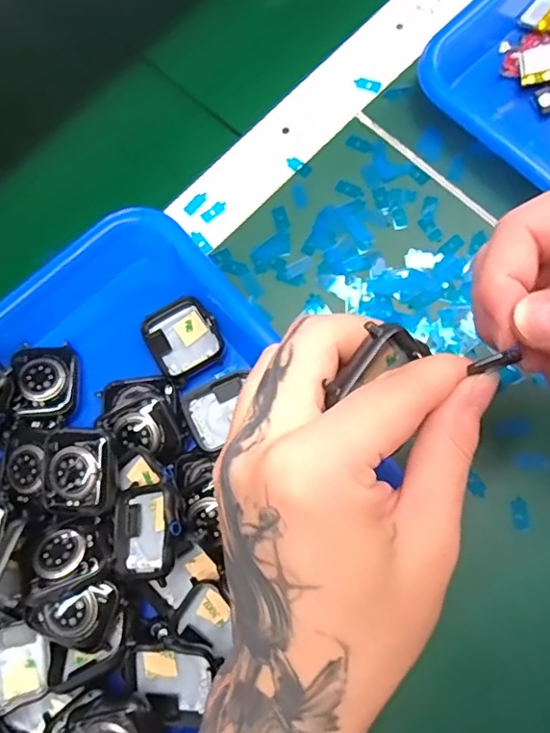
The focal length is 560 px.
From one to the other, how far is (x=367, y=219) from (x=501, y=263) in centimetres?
15.8

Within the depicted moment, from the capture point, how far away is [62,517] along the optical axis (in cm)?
27.5

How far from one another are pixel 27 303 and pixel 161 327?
0.270 ft

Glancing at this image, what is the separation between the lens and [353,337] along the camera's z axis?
182 mm

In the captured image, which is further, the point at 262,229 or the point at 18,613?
the point at 262,229

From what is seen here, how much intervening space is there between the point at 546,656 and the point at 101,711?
20.9cm

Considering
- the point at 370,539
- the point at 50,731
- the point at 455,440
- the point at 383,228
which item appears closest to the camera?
the point at 370,539

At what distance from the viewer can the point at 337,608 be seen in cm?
14.8

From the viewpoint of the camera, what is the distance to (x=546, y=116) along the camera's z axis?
32.5 cm

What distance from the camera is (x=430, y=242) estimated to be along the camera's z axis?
0.322 meters

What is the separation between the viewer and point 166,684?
0.265 metres

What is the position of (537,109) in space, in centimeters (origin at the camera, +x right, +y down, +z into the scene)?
(15.0, -14.6, 32.6)

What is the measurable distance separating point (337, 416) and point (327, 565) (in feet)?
0.132

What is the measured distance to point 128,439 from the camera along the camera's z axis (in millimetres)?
289

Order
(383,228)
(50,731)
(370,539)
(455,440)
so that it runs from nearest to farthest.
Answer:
1. (370,539)
2. (455,440)
3. (50,731)
4. (383,228)

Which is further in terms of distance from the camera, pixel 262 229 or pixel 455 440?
pixel 262 229

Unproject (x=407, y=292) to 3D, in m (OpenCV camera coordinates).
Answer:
(0.074, -0.041, 0.317)

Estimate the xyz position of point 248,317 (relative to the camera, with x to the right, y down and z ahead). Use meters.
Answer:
(-0.014, -0.025, 0.294)

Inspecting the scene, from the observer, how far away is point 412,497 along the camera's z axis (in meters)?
0.168

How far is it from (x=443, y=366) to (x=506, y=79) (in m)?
0.245

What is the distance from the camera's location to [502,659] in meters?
0.262

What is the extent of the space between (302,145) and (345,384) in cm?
21.9

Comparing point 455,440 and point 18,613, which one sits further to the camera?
point 18,613
